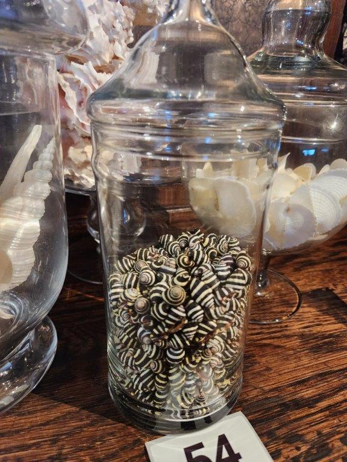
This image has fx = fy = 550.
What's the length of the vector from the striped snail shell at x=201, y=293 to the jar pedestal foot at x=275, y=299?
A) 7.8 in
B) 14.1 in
A
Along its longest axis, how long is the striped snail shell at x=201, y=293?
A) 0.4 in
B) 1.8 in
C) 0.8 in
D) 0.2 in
C
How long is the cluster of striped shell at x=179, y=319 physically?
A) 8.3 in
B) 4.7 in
B
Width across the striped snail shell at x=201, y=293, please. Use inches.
0.5 in
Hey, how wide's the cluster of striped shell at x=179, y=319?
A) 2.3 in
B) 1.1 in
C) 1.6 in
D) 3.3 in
D
